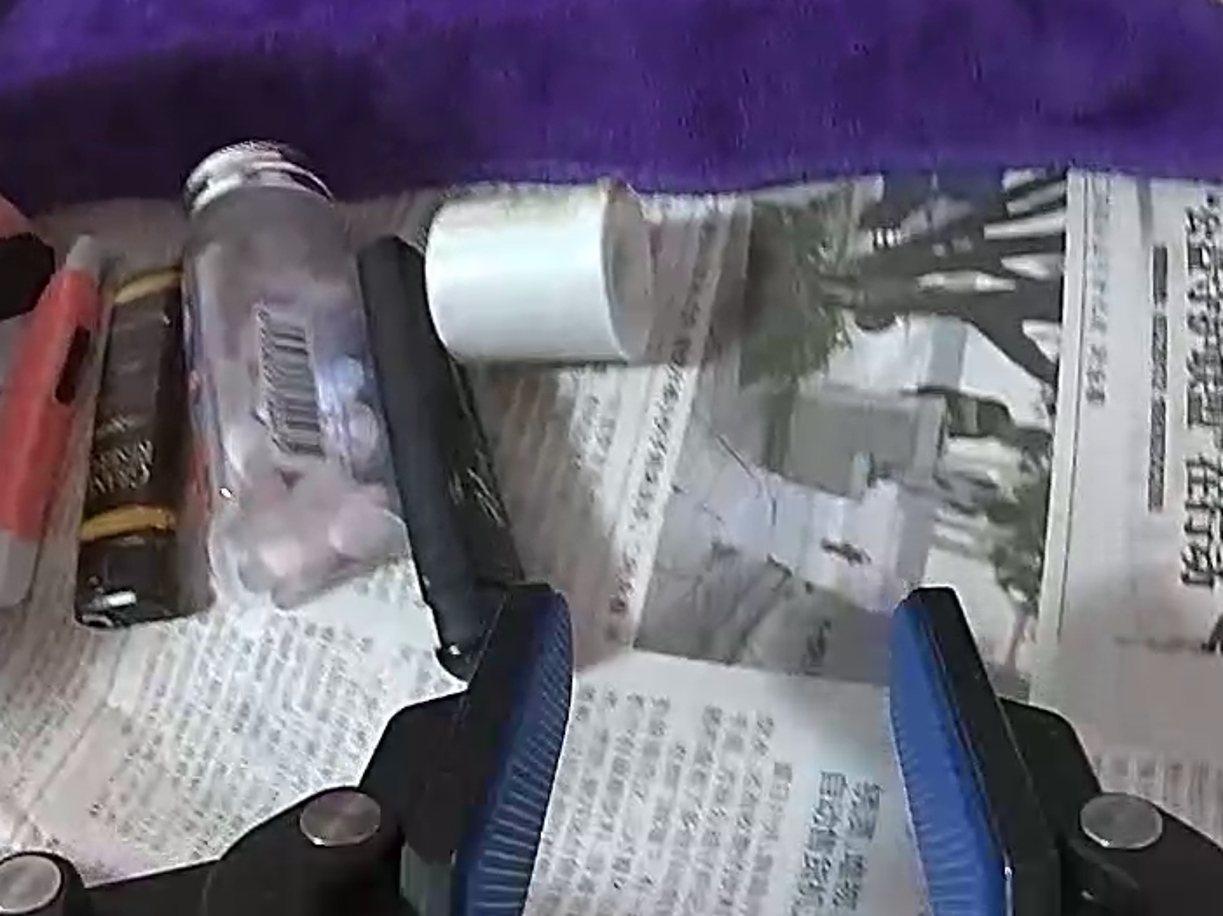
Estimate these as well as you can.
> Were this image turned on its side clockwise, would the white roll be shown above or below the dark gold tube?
below
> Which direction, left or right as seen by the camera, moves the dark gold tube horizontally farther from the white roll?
left
